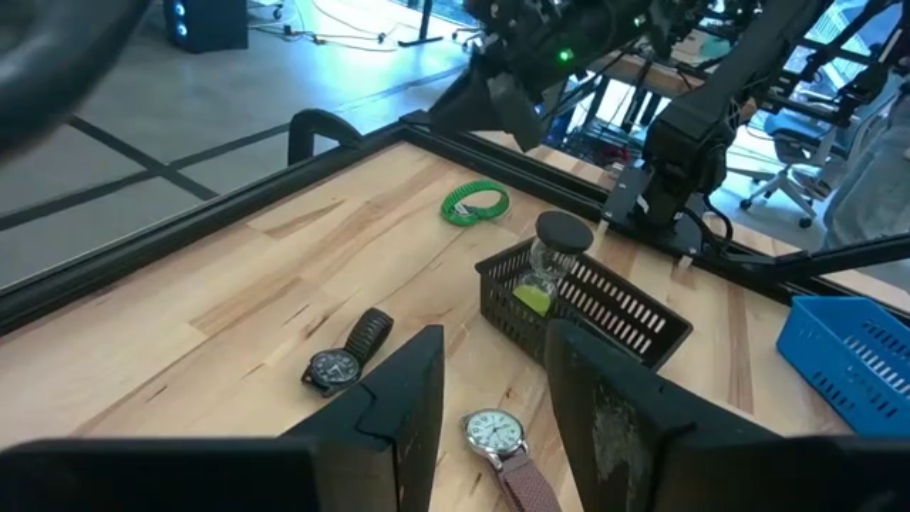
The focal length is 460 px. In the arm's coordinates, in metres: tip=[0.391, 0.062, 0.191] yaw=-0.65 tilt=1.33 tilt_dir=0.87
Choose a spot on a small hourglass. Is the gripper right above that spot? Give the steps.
Small hourglass: pixel (563, 239)
Where the gripper would land: below the image
Gap right in the image ~ 0.089 m
Gap up in the image ~ 0.221 m
Image right, in the arm's axes = (cos(yaw), sin(yaw)) = (cos(-0.65), sin(-0.65)) = (0.796, -0.605)
Image up, in the arm's axes = (-sin(yaw), cos(yaw)) = (0.605, 0.796)
Move = gap right * image right + gap up * image up = 0.089 * (0.796, -0.605) + 0.221 * (0.605, 0.796) = (0.205, 0.122) m
New position = tip + move = (0.391, 0.062) + (0.205, 0.122) = (0.596, 0.184) m
Distance to move = sqrt(0.205**2 + 0.122**2) = 0.239 m
Lined up (within 0.02 m)? 0.239 >= 0.02, so no
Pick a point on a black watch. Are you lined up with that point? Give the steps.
Black watch: pixel (333, 371)
Where the gripper would land: below the image
Gap right in the image ~ -0.058 m
Gap up in the image ~ 0.136 m
Image right, in the arm's axes = (cos(yaw), sin(yaw)) = (cos(-0.65), sin(-0.65)) = (0.796, -0.605)
Image up, in the arm's axes = (-sin(yaw), cos(yaw)) = (0.605, 0.796)
Move = gap right * image right + gap up * image up = -0.058 * (0.796, -0.605) + 0.136 * (0.605, 0.796) = (0.036, 0.143) m
New position = tip + move = (0.391, 0.062) + (0.036, 0.143) = (0.427, 0.205) m
Distance to move = sqrt(0.036**2 + 0.143**2) = 0.147 m
Lined up (within 0.02 m)? 0.147 >= 0.02, so no
